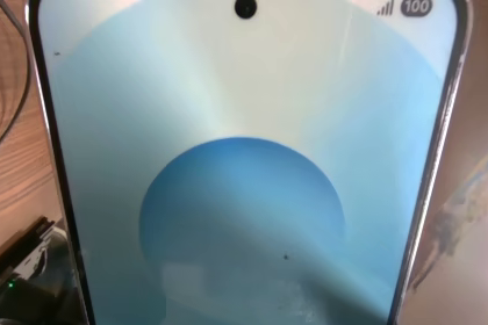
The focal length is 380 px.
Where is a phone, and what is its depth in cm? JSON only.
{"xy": [246, 114], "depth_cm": 6.6}
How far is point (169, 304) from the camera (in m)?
0.083
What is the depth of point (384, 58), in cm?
6.2
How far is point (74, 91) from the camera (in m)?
0.066
